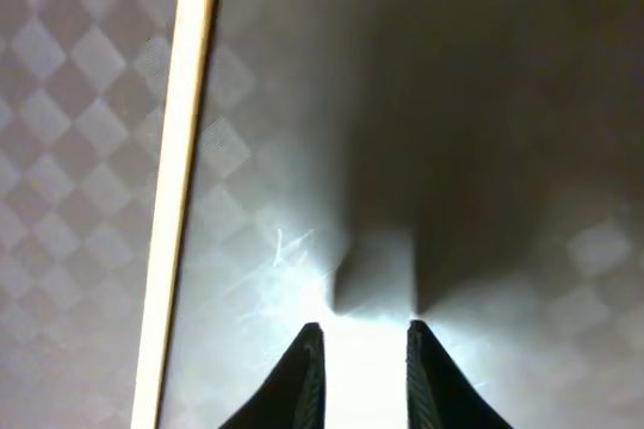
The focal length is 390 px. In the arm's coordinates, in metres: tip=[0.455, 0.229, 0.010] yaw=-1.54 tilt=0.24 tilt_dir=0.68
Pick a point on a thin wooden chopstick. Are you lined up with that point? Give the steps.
Thin wooden chopstick: at (154, 341)
Going straight down, the gripper lands at: (379, 321)
Offset right in the picture ≈ -0.073 m
Offset up in the picture ≈ -0.014 m
Picture right, in the arm's axes = (cos(yaw), sin(yaw)) = (cos(-1.54), sin(-1.54)) = (0.031, -1.000)
Picture up, in the arm's axes = (-sin(yaw), cos(yaw)) = (1.000, 0.031)
Move = offset right × picture right + offset up × picture up = -0.073 × (0.031, -1.000) + (-0.014) × (1.000, 0.031) = (-0.016, 0.073) m
New position = tip + move = (0.455, 0.229) + (-0.016, 0.073) = (0.439, 0.302) m
Distance to move = √((-0.016)² + 0.073²) = 0.075 m
Lined up (within 0.02 m)? 0.075 ≥ 0.02, so no
